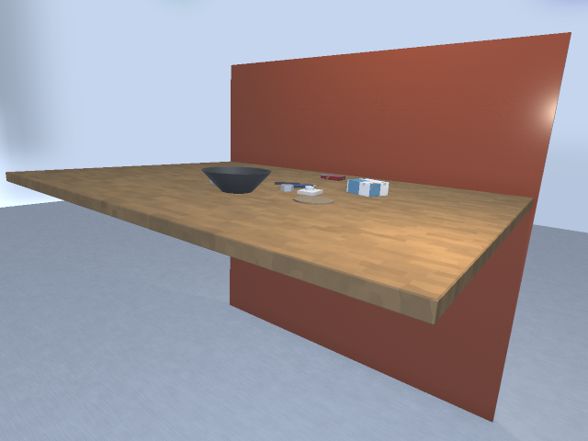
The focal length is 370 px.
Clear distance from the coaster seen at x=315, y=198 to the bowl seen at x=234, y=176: 9.8 cm
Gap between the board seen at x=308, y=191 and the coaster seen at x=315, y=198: 2.2 cm
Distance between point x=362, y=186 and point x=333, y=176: 31.8 cm
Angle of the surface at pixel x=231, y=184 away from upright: 43°
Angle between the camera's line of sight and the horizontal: 14°
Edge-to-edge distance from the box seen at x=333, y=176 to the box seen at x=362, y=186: 21.4 cm
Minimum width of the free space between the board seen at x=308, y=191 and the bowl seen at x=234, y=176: 8.6 cm
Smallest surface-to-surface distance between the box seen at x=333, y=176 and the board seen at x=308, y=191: 29.4 cm
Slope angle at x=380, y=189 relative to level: 90°
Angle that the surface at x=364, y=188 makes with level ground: 90°
